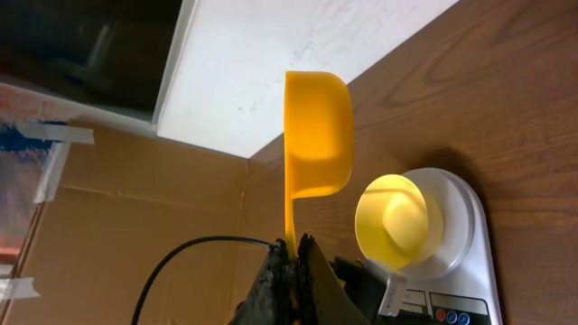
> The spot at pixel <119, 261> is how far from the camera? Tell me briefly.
Looks like 86.0 cm.
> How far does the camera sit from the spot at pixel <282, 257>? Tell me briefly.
Looks like 8.0 cm.
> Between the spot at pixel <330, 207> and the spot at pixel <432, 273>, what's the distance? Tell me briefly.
About 28.1 cm, straight-line.
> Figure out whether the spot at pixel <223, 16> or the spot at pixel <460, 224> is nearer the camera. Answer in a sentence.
That's the spot at pixel <460, 224>.
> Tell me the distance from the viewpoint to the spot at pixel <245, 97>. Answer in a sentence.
I'd estimate 75.4 cm.
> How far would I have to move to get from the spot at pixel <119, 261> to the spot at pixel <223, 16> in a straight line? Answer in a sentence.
They're about 75.5 cm apart.
